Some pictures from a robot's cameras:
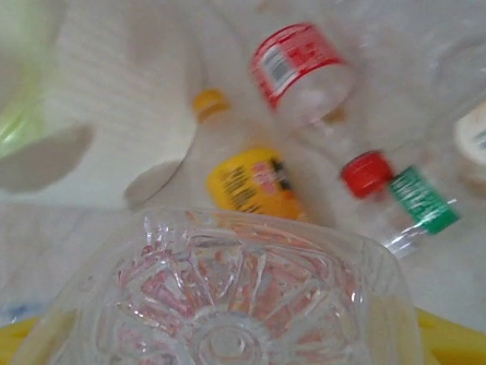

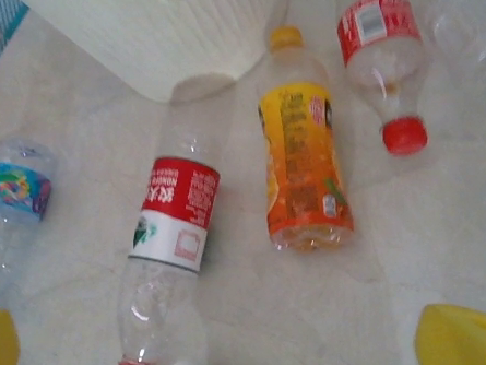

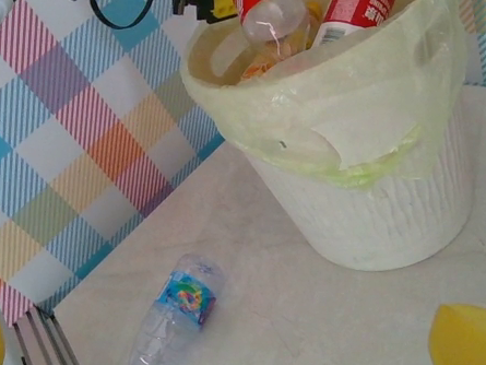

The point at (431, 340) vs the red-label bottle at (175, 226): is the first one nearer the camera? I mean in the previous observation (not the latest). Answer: Yes
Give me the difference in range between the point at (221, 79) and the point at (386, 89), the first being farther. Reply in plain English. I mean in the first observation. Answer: Taking the point at (386, 89) as the reference, the point at (221, 79) is farther away by 9.0 cm.
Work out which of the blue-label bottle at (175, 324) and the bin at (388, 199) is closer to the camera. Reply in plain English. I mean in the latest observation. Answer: Between the blue-label bottle at (175, 324) and the bin at (388, 199), the lens is nearest to the bin.
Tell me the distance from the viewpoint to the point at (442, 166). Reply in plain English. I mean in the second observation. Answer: The point at (442, 166) appears at a camera distance of 34.4 cm.
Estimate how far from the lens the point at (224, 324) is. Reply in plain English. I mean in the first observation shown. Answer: Relative to the camera, the point at (224, 324) sits at a depth of 7.7 cm.
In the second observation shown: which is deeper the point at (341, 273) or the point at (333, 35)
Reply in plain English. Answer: Out of the point at (341, 273) and the point at (333, 35), the one further from the camera is the point at (333, 35).
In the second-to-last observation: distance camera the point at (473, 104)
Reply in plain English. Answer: The distance from the camera to the point at (473, 104) is 35.3 cm.
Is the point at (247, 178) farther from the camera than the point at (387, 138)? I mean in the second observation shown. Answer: Yes
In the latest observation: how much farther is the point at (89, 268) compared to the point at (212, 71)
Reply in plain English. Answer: The front-to-back separation from the point at (212, 71) back to the point at (89, 268) is 36.0 cm.
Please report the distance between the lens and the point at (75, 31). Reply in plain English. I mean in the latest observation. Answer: The estimated depth of the point at (75, 31) from the camera is 70.1 cm.
